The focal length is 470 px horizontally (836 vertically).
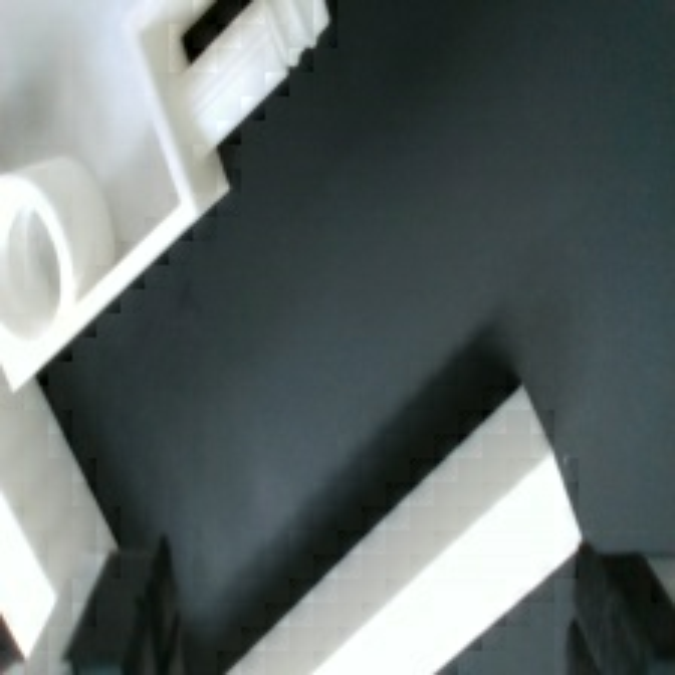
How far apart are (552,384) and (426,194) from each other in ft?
0.193

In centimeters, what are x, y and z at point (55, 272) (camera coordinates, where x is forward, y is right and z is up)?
(16.6, -9.9, 1.2)

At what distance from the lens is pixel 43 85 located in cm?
15.9

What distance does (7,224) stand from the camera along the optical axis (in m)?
0.151

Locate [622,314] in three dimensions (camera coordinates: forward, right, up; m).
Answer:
(0.162, 0.095, 0.003)

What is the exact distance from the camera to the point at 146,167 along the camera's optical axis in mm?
161

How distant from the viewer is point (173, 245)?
0.548ft

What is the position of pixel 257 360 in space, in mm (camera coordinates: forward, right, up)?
(172, -31, -6)

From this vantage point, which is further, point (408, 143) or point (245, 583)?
point (245, 583)

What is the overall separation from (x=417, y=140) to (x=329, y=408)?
0.062 meters

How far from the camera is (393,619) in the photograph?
15.8 cm

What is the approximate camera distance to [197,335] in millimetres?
172

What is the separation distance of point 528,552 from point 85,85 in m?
0.166

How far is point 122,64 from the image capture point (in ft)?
0.512

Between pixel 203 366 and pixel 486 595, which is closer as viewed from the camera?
pixel 486 595

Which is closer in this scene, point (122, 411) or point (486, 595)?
point (486, 595)

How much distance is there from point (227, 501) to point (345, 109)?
0.094 meters

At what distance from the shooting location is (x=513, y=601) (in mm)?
151

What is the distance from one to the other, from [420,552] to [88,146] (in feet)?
0.444

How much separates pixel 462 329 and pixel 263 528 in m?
0.086

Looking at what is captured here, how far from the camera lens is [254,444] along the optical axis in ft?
0.585
